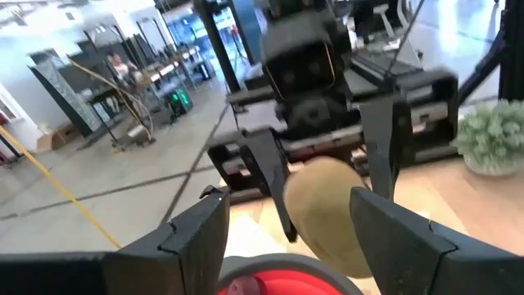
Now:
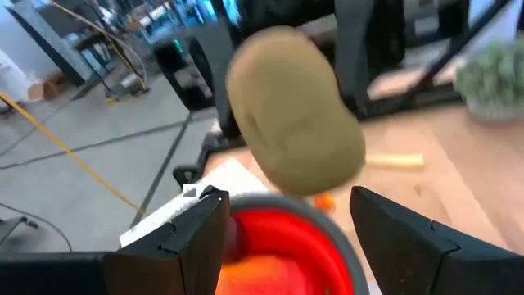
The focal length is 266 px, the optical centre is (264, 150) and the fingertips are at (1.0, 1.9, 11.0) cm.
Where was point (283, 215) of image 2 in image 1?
[301, 275]
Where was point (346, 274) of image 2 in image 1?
out of view
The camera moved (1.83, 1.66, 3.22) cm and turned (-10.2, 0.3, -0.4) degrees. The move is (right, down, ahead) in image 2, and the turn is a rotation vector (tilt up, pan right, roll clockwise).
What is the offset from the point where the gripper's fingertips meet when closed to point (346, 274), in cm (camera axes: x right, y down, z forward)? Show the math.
Same point in image 1: out of view, so can't triangulate
Depth ~ 19.2 cm
Right of the camera = (x - centre x) * depth / focal length = (346 - 264) * 19.2 / 266 = 5.9 cm
Down from the camera = (y - centre y) * depth / focal length = (274 - 150) * 19.2 / 266 = 9.0 cm
Offset = (right, down, depth) - fingertips = (5.9, 9.0, 19.2) - (1.0, 1.9, 11.0) = (4.9, 7.1, 8.2) cm
Between the fingers? no
